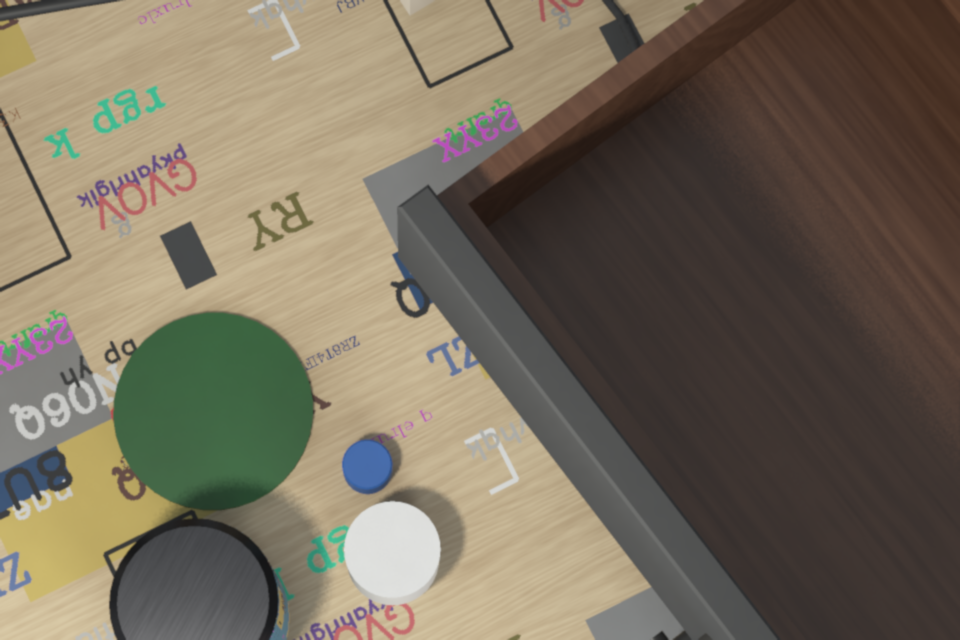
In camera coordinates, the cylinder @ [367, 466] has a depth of 1184 millimetres.
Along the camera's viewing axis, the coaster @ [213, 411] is 1204 millimetres out.
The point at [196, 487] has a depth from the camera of 1197 millimetres.
